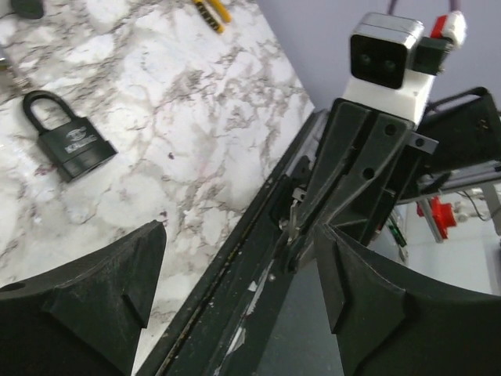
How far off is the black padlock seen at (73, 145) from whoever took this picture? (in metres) Around 0.290 metres.
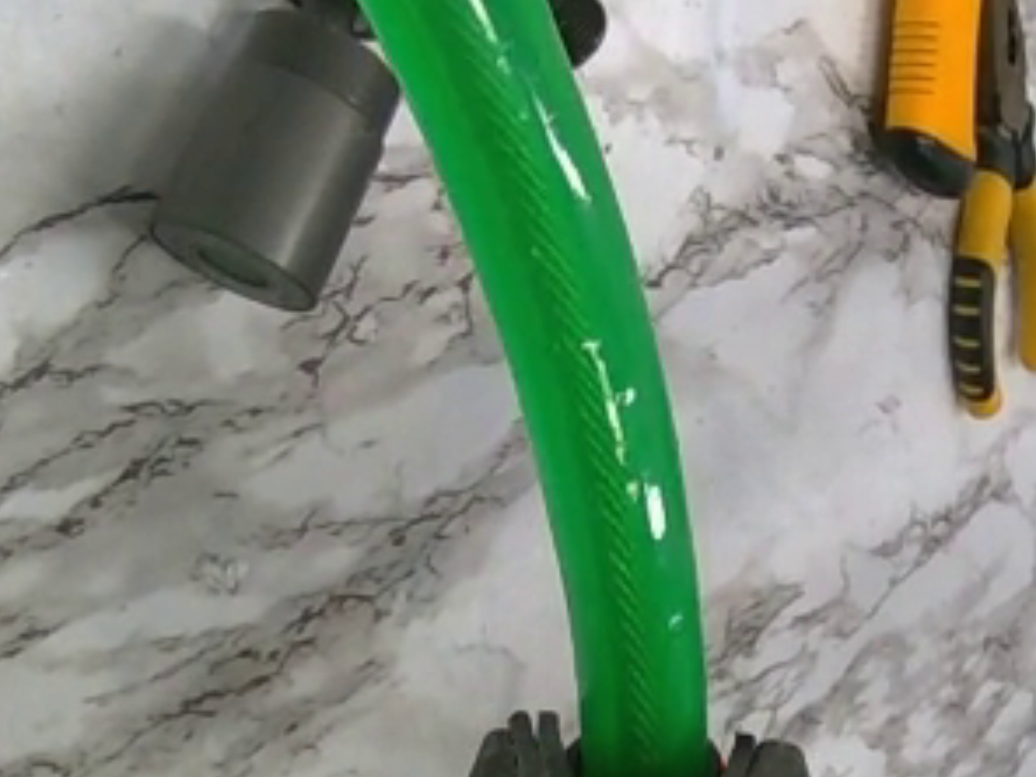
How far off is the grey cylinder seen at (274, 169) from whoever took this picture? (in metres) Around 0.211 metres.
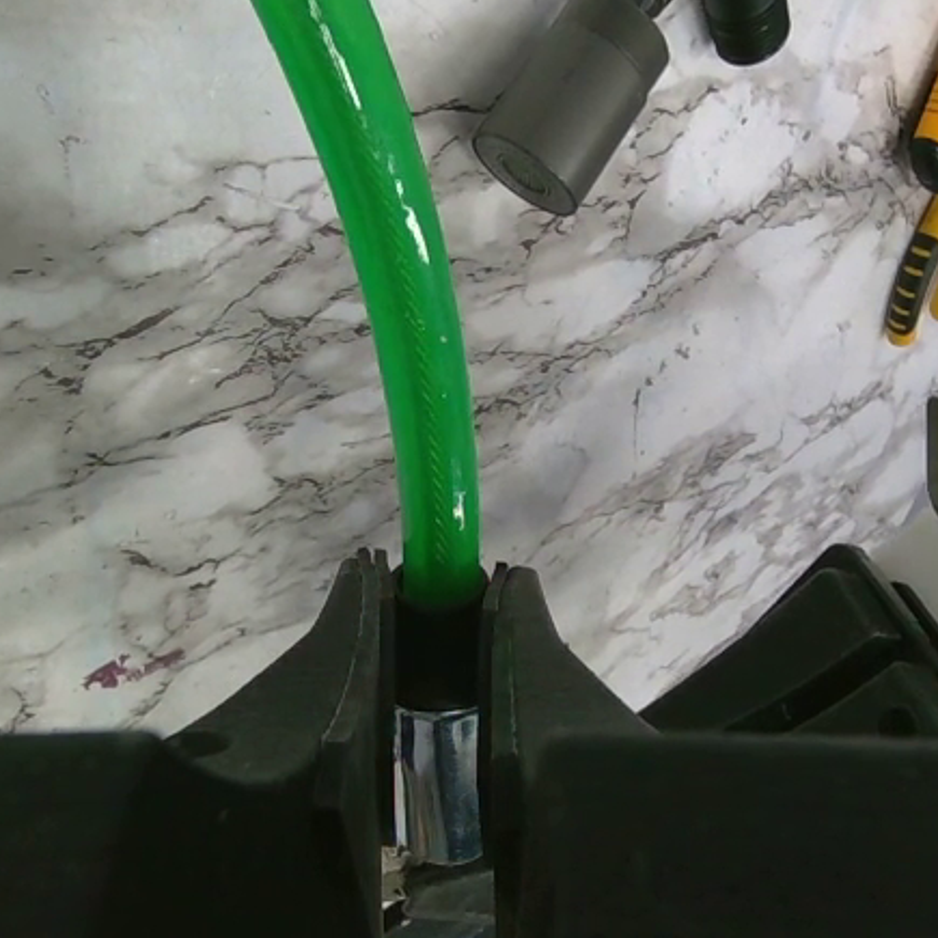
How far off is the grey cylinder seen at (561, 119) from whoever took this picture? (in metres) Around 0.173 metres.
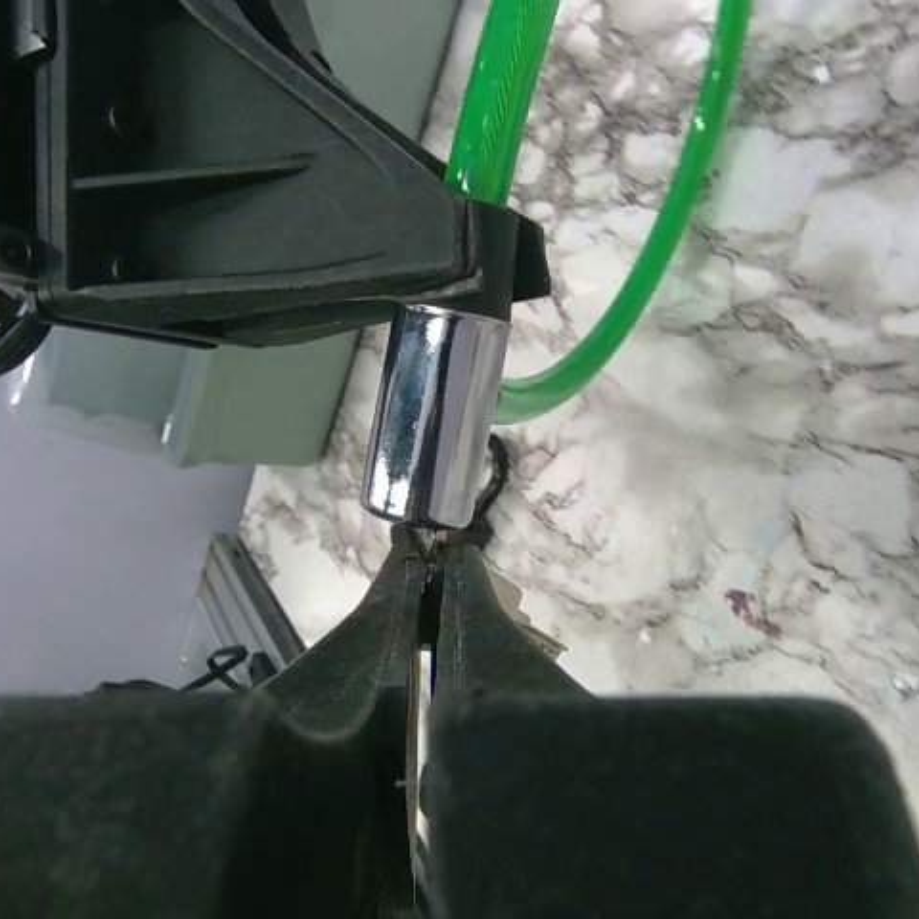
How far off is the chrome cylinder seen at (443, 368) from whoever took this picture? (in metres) Around 0.131 metres.
